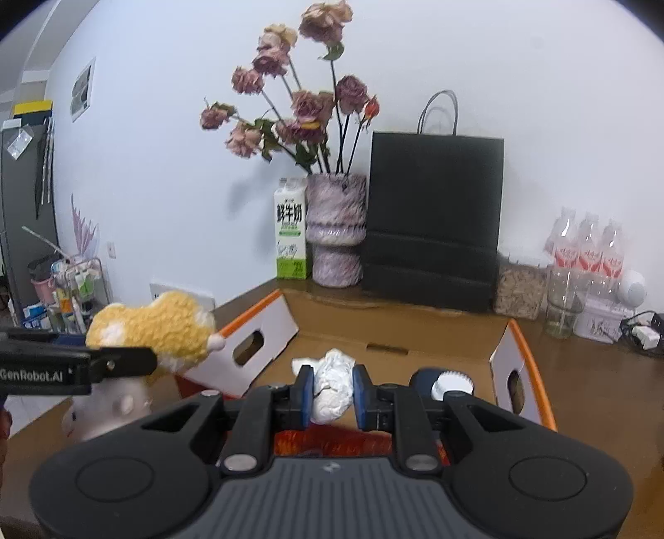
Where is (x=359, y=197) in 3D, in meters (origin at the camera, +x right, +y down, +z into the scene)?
(0.053, -0.204, 0.594)

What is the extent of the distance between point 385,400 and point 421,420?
0.025m

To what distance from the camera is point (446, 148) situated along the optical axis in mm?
473

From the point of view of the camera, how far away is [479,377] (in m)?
0.355

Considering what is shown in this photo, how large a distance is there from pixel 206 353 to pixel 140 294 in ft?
4.432

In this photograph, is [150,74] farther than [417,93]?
Yes

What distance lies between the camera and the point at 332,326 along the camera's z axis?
1.448ft

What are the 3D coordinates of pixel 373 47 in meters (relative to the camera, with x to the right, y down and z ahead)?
(0.094, -0.576, 0.529)

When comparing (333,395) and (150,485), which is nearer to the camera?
(150,485)

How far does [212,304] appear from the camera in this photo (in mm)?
1026

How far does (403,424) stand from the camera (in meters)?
0.074

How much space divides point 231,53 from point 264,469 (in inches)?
40.36

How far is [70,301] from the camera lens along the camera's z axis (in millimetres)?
1227

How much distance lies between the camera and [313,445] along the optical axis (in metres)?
0.219

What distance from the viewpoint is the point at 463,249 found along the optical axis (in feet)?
1.692

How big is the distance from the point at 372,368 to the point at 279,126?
53.1 centimetres

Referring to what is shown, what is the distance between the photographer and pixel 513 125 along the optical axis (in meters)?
0.477

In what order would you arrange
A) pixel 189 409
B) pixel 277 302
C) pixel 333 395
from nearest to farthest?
pixel 189 409 → pixel 333 395 → pixel 277 302

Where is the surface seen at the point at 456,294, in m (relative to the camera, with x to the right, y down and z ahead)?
(0.231, -0.009, 0.547)

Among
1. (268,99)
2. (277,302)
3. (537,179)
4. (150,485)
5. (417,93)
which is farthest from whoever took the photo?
(268,99)

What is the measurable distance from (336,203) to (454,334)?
0.345 meters

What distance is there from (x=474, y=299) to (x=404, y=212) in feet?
0.683

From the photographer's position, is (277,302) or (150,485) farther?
(277,302)
